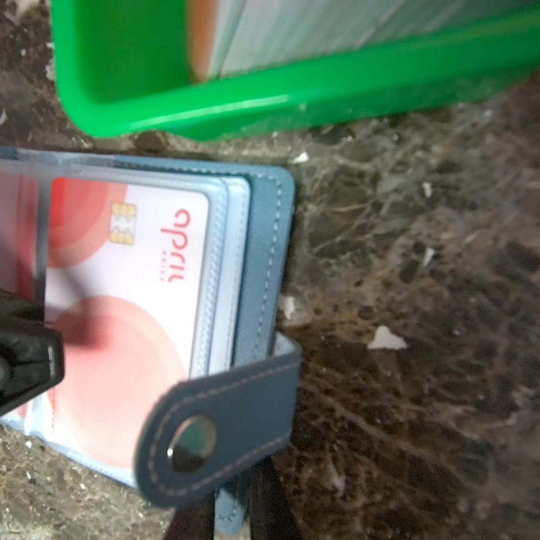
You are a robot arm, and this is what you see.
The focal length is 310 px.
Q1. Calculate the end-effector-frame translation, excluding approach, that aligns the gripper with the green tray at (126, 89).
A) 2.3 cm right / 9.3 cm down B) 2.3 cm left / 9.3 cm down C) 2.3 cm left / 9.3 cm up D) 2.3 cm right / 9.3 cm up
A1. C

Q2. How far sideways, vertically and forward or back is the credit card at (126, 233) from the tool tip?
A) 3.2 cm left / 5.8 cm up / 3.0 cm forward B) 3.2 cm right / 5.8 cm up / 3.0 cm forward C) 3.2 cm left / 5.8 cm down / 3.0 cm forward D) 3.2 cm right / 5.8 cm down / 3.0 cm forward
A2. A

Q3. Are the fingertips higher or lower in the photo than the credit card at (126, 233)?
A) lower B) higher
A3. A

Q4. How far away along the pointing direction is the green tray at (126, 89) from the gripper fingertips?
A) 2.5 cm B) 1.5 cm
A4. B

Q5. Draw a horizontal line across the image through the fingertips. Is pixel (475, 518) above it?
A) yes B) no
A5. B

